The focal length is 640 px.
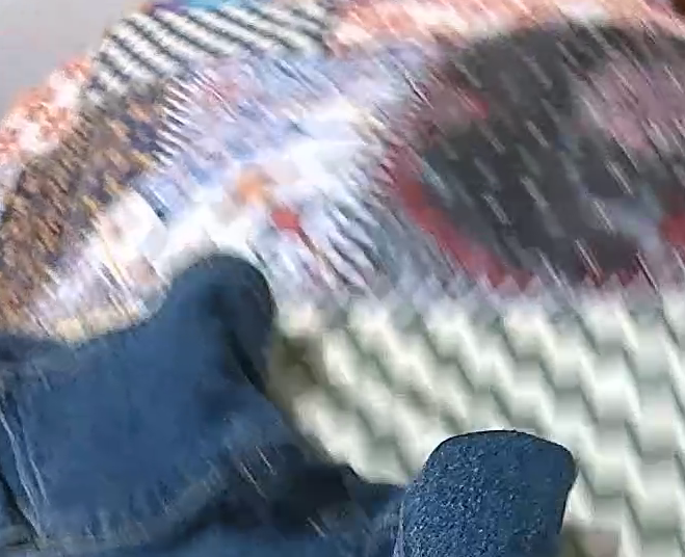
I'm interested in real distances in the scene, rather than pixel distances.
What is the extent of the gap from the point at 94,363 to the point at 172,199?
0.132 meters

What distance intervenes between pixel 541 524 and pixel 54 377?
198mm

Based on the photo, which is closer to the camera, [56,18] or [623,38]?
[623,38]

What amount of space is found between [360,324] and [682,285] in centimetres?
12.6

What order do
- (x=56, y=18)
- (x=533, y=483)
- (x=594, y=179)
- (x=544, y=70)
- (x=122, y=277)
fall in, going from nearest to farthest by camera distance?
1. (x=533, y=483)
2. (x=594, y=179)
3. (x=122, y=277)
4. (x=544, y=70)
5. (x=56, y=18)

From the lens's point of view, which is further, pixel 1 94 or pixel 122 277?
pixel 1 94

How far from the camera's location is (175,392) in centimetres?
19.7

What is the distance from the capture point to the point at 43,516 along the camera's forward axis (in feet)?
0.665

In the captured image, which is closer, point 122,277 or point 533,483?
point 533,483

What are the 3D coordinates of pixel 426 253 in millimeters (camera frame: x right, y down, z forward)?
(34, -11, 264)

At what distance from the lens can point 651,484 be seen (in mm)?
165

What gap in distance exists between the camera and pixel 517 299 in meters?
0.242

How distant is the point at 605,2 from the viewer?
0.418 meters

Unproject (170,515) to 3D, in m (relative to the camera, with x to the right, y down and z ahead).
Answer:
(-0.054, 0.068, 0.179)

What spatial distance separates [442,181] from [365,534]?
6.85 inches

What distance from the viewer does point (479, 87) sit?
13.52 inches

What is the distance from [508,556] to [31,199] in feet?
1.771

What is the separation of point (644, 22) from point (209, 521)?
40.4 centimetres

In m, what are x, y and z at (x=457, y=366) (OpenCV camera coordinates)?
(0.042, 0.032, 0.231)

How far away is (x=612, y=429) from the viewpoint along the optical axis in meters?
0.187

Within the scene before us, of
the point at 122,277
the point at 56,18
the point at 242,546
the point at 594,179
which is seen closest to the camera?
the point at 242,546

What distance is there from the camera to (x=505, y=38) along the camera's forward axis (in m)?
0.392

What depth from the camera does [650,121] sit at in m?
0.281
